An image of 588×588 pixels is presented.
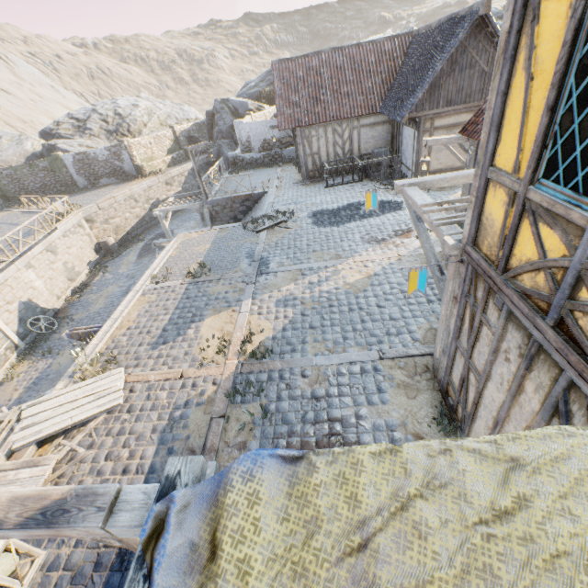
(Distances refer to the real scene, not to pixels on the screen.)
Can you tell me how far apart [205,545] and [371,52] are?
68.5 feet

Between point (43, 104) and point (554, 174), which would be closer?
point (554, 174)

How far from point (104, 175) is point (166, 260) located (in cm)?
2169

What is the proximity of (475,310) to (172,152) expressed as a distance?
112 feet

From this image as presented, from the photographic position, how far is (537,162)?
244cm

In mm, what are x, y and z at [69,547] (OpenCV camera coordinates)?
(-3414, 3847, 4469)

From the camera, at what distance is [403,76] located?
14.1m

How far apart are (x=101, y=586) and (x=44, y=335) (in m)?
14.8

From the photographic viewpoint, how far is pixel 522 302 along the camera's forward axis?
2787 mm

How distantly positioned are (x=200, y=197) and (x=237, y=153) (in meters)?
7.03

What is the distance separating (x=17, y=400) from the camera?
1170 cm

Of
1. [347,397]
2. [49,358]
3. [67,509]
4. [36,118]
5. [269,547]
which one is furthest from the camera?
[36,118]

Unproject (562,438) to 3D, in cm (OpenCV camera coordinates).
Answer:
(161, 87, 177)

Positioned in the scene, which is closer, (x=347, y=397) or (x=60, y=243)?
(x=347, y=397)

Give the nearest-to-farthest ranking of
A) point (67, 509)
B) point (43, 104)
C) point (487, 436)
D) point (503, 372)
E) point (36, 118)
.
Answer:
point (487, 436) → point (67, 509) → point (503, 372) → point (36, 118) → point (43, 104)

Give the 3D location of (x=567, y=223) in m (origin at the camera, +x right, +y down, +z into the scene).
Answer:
(2.07, -0.53, 2.23)

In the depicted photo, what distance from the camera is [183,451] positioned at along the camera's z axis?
5391 mm

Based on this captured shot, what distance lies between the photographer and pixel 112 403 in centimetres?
639

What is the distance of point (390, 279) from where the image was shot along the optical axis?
28.0 ft

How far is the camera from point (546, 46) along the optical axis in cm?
223

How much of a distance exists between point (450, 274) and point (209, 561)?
4396mm

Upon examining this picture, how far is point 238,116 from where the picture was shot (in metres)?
30.1

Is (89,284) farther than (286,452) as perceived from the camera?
Yes
